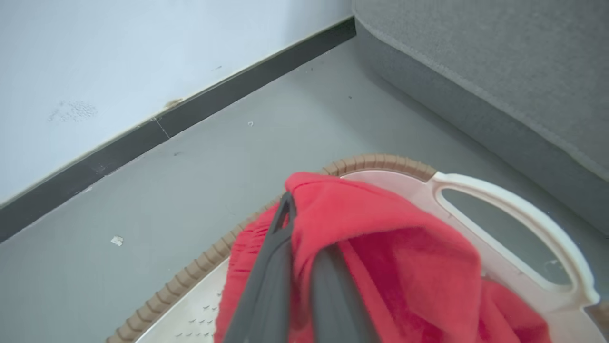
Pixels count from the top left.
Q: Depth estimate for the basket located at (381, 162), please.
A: The camera is 6.6 in from the basket located at (381, 162).
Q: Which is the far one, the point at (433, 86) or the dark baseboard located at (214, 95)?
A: The dark baseboard located at (214, 95).
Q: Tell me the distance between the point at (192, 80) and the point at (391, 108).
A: 12.8 in or so.
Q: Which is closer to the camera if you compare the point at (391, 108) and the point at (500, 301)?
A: The point at (500, 301) is closer.
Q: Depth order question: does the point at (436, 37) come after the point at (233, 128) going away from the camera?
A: no
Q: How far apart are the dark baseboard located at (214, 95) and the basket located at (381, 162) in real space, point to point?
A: Just about 12.4 in.
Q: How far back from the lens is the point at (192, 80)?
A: Approximately 13.3 in.
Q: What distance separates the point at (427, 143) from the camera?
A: Looks like 14.4 in.
